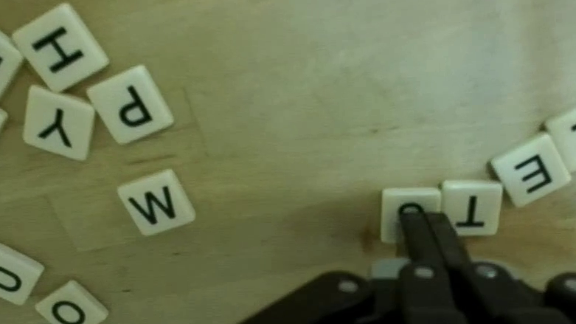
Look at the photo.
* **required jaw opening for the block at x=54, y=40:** 2 cm
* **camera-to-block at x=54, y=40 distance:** 15 cm
